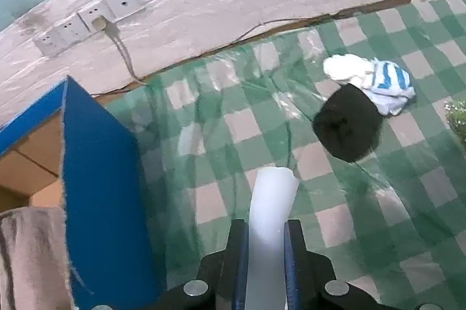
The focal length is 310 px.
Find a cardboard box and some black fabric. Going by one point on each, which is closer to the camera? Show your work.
Cardboard box: at (63, 152), depth ~ 18.9 cm
Black fabric: at (346, 125), depth ~ 26.1 cm
Depths: 18.9 < 26.1
Closer: cardboard box
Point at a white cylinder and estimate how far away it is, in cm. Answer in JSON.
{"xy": [276, 185], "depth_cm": 12.1}
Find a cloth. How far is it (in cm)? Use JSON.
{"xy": [30, 235], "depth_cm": 23.3}
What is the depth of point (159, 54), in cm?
83.5
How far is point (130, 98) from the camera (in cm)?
34.8
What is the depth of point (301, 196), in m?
0.27
